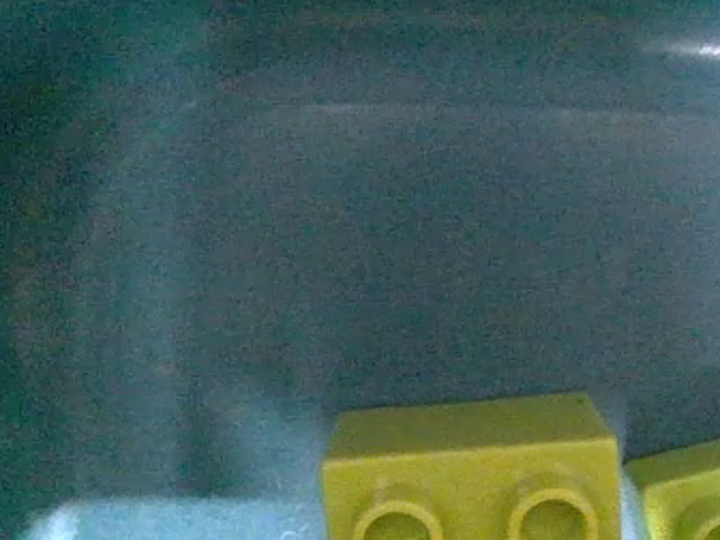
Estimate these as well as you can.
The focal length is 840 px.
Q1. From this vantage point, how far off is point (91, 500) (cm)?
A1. 10.9cm

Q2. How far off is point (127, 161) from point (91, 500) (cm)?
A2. 4.3cm

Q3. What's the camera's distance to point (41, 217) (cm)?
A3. 10.1cm

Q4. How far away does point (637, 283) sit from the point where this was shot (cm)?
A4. 9.9cm

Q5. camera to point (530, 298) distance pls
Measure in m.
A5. 0.101m

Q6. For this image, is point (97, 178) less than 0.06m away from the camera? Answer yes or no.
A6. No

